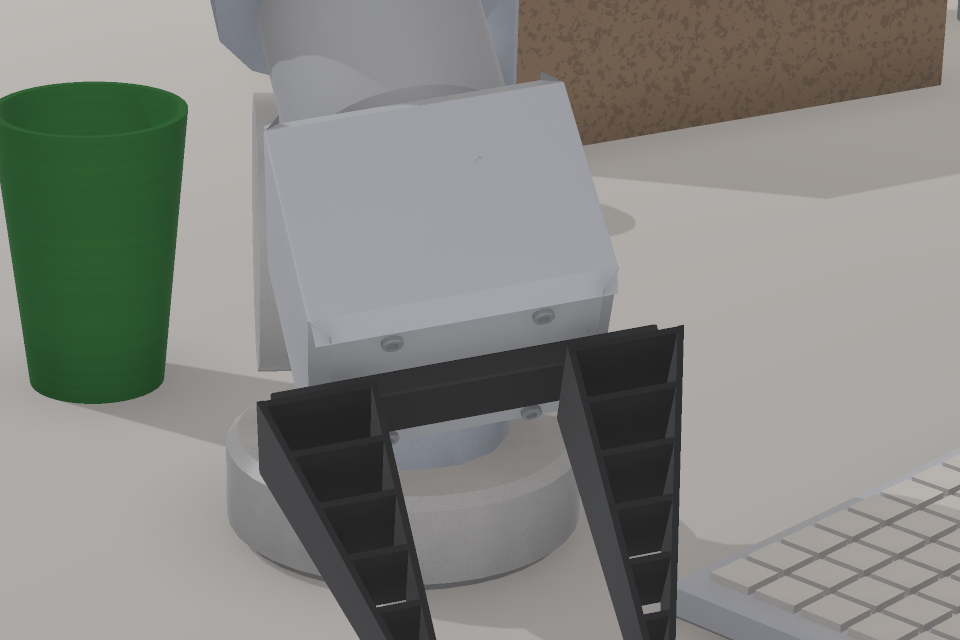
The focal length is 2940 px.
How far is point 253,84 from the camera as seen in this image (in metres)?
1.575

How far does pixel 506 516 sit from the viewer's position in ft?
3.279

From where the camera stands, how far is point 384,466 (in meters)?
0.643

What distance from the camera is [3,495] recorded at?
106.9cm

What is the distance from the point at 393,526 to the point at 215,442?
481 millimetres

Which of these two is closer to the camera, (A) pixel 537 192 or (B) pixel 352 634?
(A) pixel 537 192

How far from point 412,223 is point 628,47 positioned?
33.26 inches

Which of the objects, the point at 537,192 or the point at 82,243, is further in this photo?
the point at 82,243

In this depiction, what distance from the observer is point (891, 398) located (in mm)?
1173

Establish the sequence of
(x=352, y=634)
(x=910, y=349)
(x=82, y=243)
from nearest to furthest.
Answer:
(x=352, y=634)
(x=82, y=243)
(x=910, y=349)

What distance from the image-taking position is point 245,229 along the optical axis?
1.352 metres

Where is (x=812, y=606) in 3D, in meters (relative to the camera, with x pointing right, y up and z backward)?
(0.108, -0.093, -0.957)

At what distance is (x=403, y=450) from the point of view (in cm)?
100.8

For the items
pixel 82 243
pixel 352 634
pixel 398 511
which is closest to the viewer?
pixel 398 511

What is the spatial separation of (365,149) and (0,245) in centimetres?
69.5

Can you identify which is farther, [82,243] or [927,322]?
[927,322]

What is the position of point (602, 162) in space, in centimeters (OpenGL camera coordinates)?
(6.1, 7.8, -145.8)

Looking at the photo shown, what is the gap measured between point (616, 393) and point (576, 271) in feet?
0.092

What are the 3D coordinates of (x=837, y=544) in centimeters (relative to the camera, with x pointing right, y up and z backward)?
(12.2, -7.7, -100.3)

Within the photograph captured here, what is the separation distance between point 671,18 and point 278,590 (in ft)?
1.872

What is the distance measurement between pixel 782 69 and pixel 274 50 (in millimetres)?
870

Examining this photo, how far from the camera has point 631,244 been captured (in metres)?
1.342

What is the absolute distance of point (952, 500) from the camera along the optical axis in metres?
1.039
